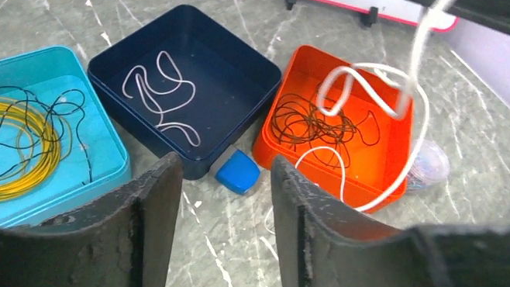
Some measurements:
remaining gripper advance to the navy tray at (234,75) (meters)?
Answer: 0.285 meters.
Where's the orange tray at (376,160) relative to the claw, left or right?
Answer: Right.
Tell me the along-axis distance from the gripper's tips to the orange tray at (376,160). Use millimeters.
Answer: 176 millimeters.
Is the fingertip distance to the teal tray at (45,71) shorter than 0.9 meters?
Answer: Yes.
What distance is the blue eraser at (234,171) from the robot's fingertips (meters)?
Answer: 0.250 meters.
